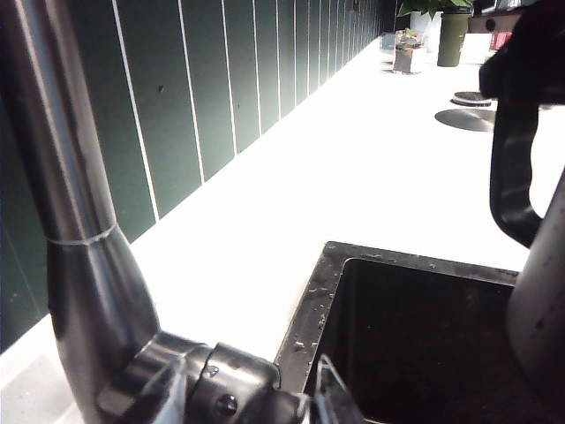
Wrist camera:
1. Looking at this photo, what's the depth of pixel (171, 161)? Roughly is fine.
34 cm
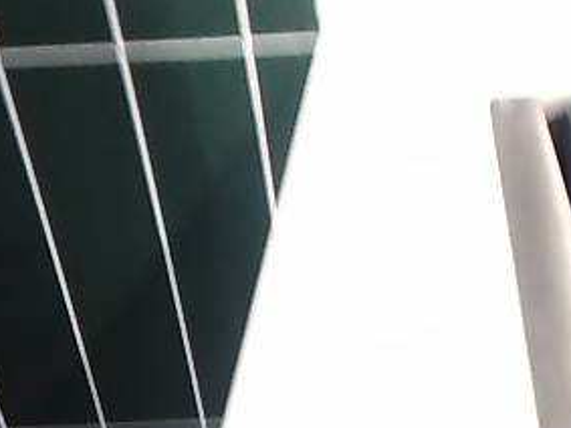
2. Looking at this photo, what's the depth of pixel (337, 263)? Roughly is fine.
32 cm
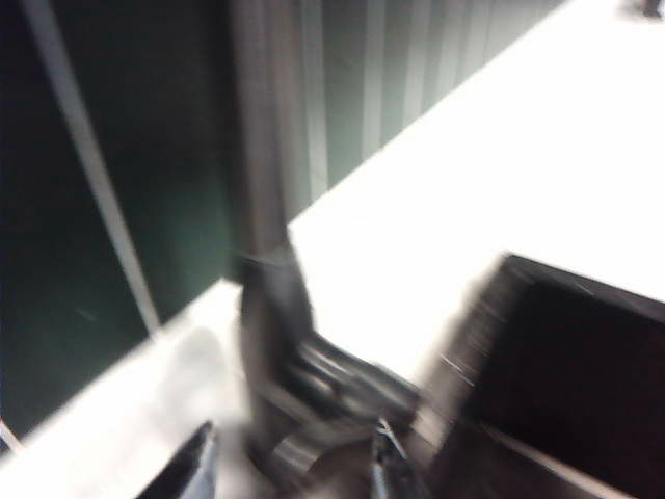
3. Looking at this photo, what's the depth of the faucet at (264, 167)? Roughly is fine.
16 cm
